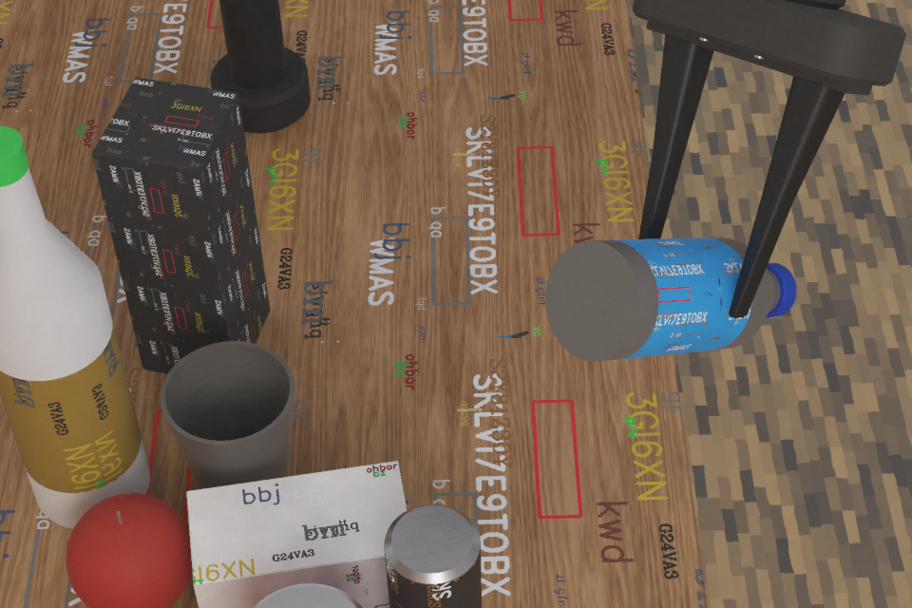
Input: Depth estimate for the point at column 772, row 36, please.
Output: 819 millimetres
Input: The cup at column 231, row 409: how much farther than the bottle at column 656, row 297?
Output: 310 millimetres
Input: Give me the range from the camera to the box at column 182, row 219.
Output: 1079 millimetres
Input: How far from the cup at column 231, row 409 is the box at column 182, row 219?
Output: 137 millimetres
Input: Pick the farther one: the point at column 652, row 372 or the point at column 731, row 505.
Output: the point at column 731, row 505
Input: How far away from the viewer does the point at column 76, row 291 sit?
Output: 982 millimetres
